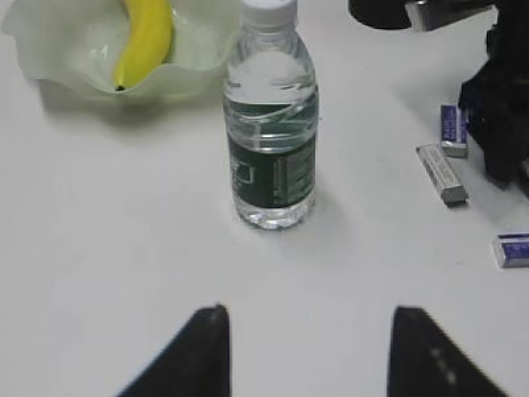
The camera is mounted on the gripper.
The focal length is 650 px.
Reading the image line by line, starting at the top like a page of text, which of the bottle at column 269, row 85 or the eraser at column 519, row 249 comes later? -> the eraser
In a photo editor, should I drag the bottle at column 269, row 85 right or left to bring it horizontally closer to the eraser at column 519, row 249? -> right
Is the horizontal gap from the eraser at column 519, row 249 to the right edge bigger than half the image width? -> no
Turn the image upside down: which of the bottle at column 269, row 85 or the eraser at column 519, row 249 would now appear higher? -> the eraser
